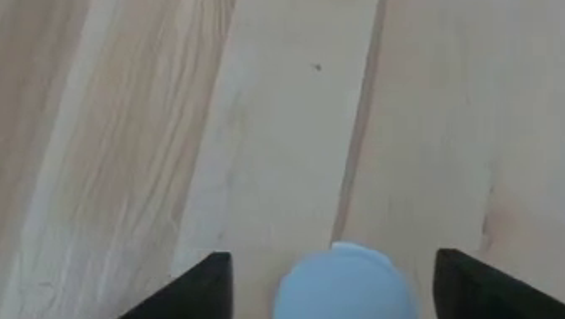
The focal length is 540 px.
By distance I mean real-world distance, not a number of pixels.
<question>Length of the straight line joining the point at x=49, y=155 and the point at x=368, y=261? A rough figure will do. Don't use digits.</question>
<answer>Eleven centimetres</answer>
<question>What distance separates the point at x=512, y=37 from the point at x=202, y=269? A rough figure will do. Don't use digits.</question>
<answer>Thirteen centimetres</answer>
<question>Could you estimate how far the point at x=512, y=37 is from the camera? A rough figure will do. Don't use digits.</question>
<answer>Seventeen centimetres</answer>
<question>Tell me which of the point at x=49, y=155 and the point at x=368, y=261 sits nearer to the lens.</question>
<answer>The point at x=368, y=261</answer>
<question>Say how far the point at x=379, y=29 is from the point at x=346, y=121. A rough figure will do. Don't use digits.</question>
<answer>Three centimetres</answer>
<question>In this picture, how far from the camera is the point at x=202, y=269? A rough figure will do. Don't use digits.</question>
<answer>Ten centimetres</answer>
